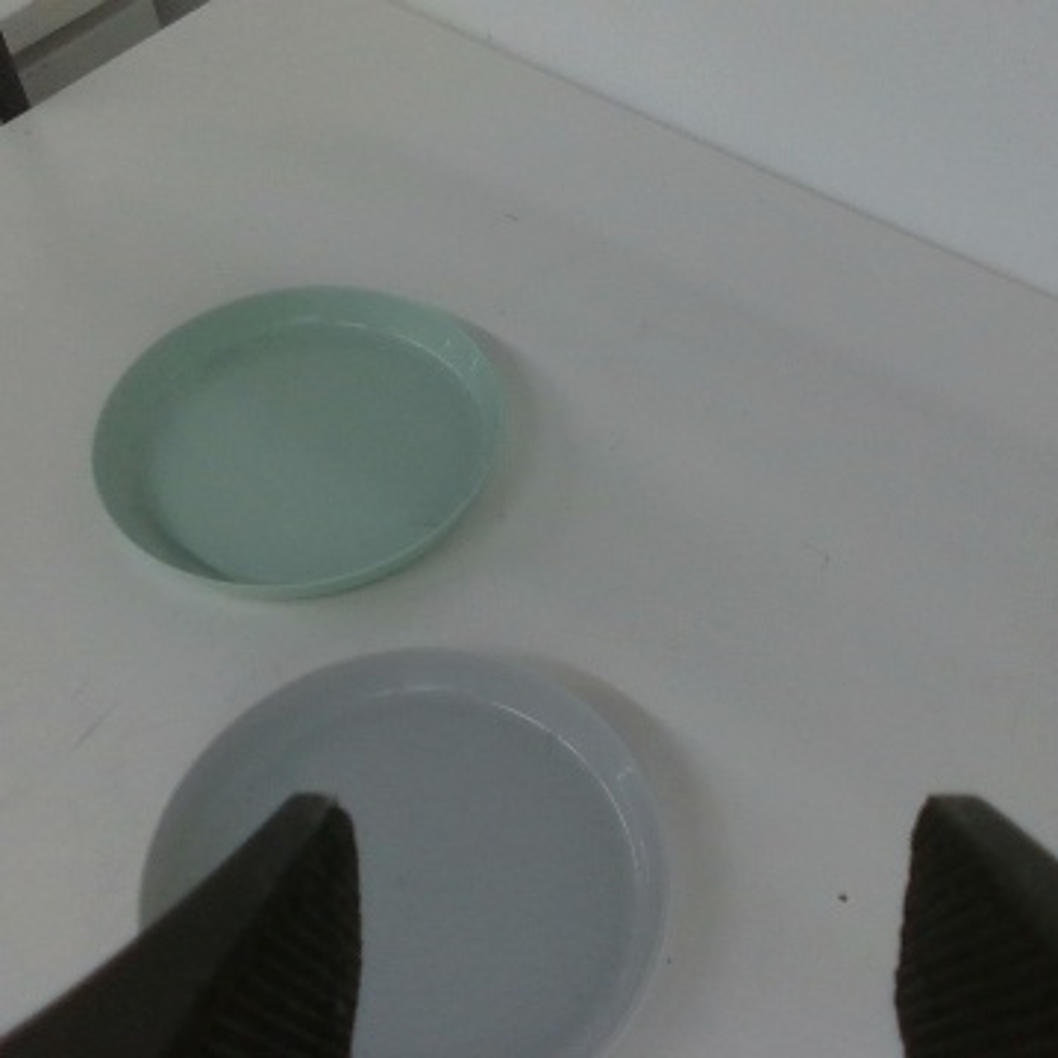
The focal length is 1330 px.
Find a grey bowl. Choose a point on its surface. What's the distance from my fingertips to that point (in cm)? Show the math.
Where the fingertips would meet: at (638, 880), depth ≈ 11.9 cm
Grey bowl: at (404, 853), depth ≈ 49.6 cm
Forward = object depth − fingertip depth = 49.6 − 11.9 = 37.7 cm
Right of the fingertips ≈ -6.7 cm
Down from the fingertips ≈ 9.0 cm
Straight-line distance = √(forward² + right² + down²) = √(37.7² + (-6.7)² + 9.0²) = 39.3 cm
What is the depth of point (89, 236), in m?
0.71
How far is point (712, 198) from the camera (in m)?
0.70
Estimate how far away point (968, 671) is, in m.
0.54
